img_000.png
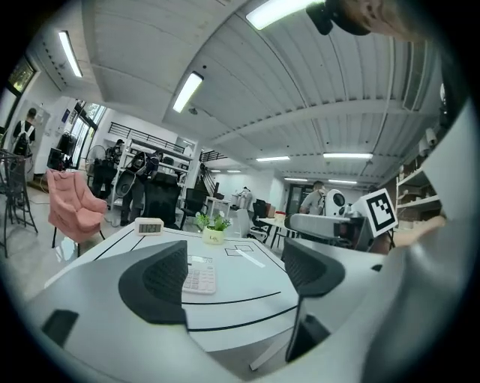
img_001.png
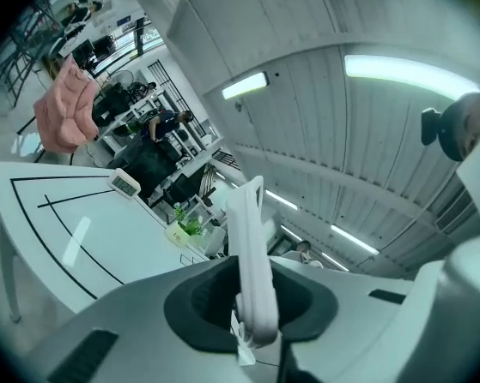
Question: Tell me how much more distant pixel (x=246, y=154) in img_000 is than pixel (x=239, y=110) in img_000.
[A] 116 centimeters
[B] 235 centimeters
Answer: B

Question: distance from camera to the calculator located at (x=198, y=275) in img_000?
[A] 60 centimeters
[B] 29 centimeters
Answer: B

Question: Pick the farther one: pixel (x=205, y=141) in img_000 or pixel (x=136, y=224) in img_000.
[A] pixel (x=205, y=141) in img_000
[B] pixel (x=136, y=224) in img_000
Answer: A

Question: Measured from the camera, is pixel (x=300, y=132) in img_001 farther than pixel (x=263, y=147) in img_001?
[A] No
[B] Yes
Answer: A

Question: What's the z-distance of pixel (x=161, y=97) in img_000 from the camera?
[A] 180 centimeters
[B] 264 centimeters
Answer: A

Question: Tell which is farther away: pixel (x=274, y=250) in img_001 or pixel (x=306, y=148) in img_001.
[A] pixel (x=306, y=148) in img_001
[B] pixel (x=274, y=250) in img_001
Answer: B

